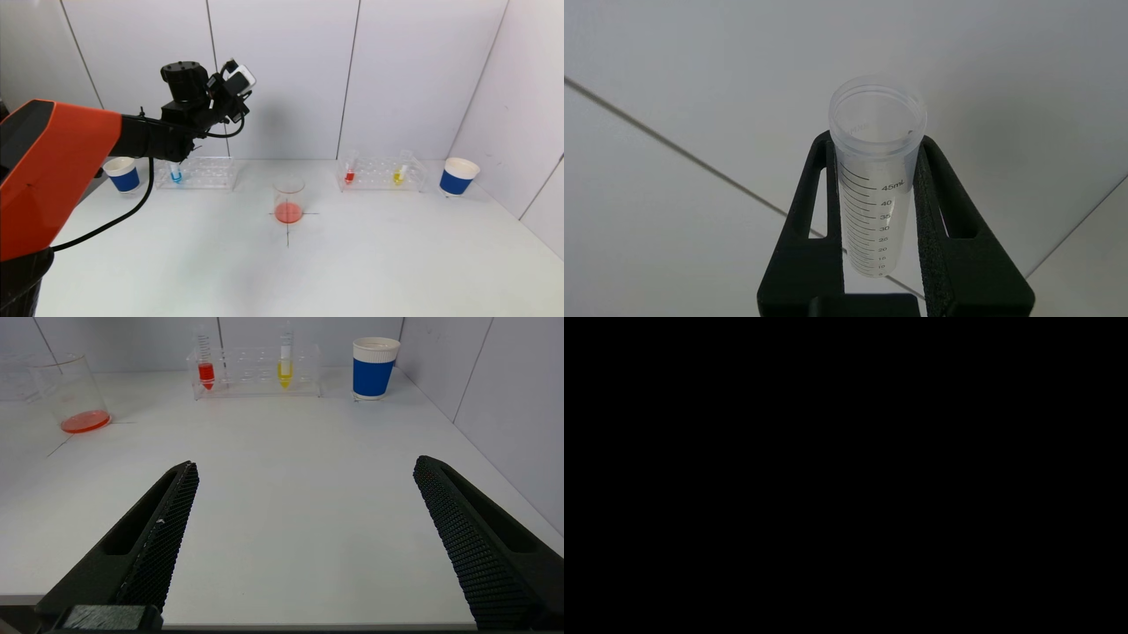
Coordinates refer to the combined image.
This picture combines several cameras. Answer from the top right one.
In the depth comparison of the spot at (776,31) and the spot at (1107,116), the closer one is the spot at (776,31).
The spot at (803,63) sits 10.1 in from the camera.
The spot at (1110,232) is more remote from the camera than the spot at (907,76) by 2.3 in.
Seen from the camera, the spot at (1021,310) lies at a depth of 2.5 in.
The spot at (1048,209) lies at roughly 13.3 in from the camera.
distance from the spot at (776,31) to the spot at (1110,232) is roughly 15.0 in
The segment joining the spot at (907,76) and the spot at (803,63) has a length of 3.5 in.
